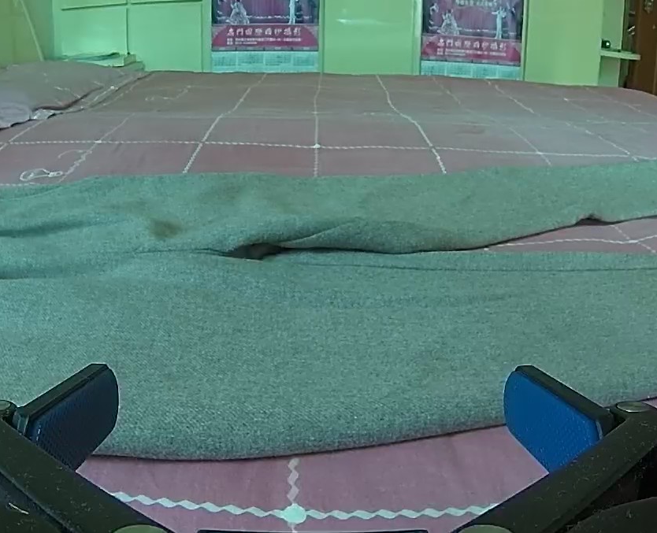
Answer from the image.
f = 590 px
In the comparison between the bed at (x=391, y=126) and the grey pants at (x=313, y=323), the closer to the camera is the grey pants.
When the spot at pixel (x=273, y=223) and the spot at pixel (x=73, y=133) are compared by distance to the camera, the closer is the spot at pixel (x=273, y=223).
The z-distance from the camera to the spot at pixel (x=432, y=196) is 59.7 cm.
